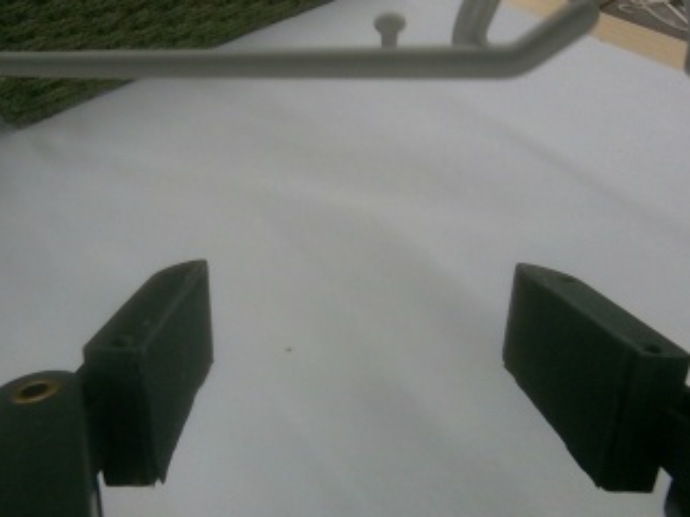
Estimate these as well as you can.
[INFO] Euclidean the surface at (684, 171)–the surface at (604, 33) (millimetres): 197
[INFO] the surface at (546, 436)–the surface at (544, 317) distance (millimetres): 133
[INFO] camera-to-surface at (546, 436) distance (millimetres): 197
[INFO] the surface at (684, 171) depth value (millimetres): 297
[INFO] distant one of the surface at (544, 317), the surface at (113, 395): surface at (544, 317)
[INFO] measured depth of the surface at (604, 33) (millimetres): 427
